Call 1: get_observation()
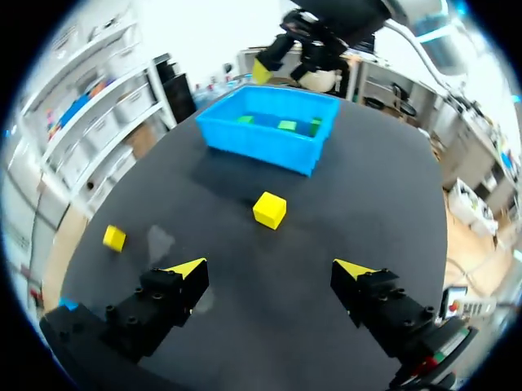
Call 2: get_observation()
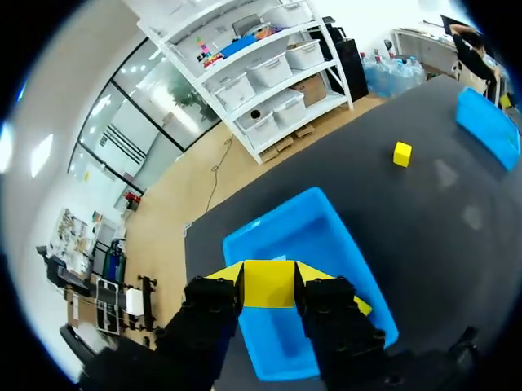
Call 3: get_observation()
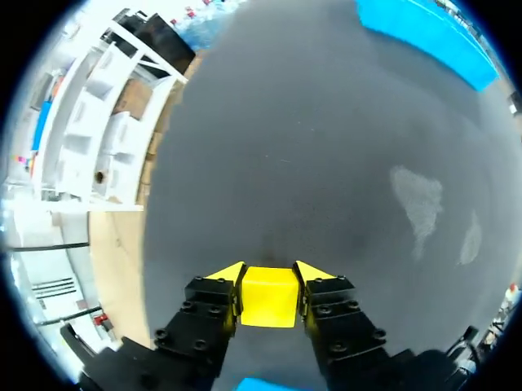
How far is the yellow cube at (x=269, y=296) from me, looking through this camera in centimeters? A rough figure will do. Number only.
9

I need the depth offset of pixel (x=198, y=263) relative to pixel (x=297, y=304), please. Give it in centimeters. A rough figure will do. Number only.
5

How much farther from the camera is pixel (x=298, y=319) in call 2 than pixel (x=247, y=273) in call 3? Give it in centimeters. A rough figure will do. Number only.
11

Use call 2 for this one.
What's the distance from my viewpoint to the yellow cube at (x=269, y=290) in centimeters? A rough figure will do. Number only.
11

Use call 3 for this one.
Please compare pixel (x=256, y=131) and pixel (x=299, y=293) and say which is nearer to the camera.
pixel (x=299, y=293)

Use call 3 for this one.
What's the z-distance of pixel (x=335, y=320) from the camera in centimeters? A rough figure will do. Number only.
5

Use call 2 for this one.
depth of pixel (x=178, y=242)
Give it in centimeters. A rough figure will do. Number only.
166

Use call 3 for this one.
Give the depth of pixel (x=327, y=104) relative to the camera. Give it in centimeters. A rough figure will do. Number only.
12

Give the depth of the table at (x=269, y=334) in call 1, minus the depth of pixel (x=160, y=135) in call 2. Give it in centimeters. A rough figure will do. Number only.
-249

